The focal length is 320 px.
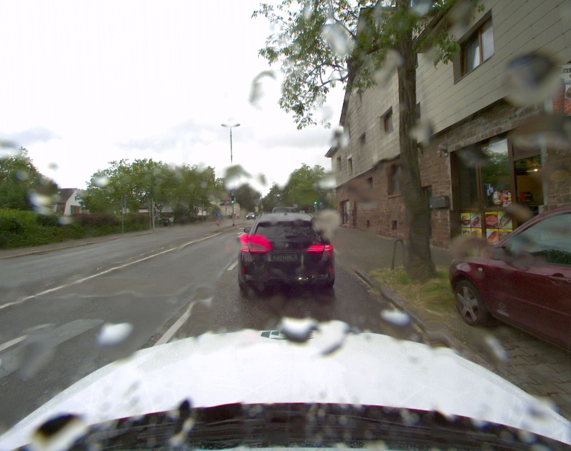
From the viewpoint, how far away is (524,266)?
3.04 meters

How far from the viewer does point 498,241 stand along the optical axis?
3.41m

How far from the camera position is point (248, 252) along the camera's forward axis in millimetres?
5610

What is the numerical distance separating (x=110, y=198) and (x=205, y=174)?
16329mm

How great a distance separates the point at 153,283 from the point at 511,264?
6.42 m

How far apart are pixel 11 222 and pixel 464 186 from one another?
21.6 meters

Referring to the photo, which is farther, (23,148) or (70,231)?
(23,148)

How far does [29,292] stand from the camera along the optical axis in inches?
251

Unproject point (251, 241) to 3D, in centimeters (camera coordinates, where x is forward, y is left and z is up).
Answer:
(570, 63, -27)

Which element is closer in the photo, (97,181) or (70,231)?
(70,231)

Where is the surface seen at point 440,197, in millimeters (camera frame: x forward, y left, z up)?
(10177, -4944, 899)

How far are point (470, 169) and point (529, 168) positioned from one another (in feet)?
4.82

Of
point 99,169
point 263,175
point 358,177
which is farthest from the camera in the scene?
point 263,175

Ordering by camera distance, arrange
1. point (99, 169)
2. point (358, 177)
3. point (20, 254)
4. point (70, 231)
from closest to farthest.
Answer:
1. point (20, 254)
2. point (358, 177)
3. point (70, 231)
4. point (99, 169)

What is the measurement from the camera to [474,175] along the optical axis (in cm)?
893

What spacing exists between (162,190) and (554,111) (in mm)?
57918

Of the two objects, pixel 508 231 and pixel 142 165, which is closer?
pixel 508 231

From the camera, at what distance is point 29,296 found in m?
5.94

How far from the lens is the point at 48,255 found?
14.2m

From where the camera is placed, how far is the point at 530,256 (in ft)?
10.3

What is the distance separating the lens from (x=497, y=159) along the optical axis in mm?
9284

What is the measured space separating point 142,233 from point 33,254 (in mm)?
12909

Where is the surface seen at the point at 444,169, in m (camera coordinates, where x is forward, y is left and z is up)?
(10.06, -5.06, 1.77)
